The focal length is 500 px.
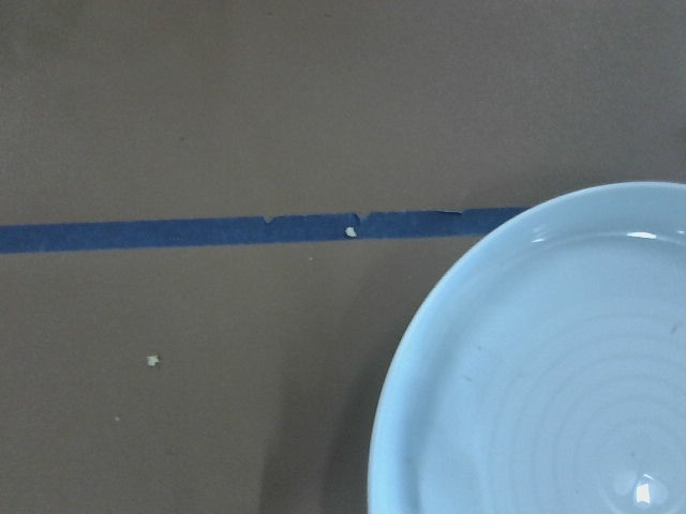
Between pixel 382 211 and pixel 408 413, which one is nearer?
pixel 408 413

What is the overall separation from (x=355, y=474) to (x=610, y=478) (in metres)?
0.082

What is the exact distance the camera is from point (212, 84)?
179mm

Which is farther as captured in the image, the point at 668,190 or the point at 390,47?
the point at 390,47

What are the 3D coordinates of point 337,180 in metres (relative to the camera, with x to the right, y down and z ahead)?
(-0.002, -0.028, 0.176)

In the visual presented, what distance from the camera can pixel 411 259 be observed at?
17.3cm

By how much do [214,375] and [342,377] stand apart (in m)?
0.042

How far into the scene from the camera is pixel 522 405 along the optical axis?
0.162m

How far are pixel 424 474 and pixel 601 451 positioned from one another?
0.194 feet

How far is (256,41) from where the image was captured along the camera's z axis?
18.3 cm

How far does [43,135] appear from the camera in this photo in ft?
0.566

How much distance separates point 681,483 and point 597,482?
2.7cm

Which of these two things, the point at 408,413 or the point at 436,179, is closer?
the point at 408,413

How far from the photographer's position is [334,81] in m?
0.182

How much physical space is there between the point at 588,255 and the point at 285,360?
107mm

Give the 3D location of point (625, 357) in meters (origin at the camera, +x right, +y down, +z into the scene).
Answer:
(0.094, 0.032, 0.166)

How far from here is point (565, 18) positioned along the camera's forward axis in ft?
0.627

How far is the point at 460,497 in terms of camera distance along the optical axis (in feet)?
0.507

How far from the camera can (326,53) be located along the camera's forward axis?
183 millimetres

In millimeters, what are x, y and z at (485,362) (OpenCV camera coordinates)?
(46, 33, 162)

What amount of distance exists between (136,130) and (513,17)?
0.146m
